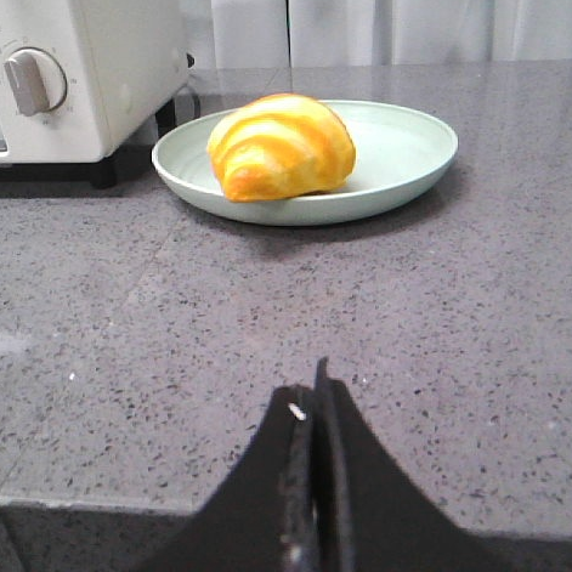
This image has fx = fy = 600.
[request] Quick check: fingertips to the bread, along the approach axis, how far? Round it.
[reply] 20 cm
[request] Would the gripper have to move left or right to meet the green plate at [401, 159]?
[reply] right
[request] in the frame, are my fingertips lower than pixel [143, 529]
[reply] no
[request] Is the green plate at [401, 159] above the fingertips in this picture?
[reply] yes
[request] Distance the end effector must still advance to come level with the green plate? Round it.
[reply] 31 cm
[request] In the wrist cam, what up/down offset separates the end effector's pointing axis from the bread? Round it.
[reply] up by 2 cm
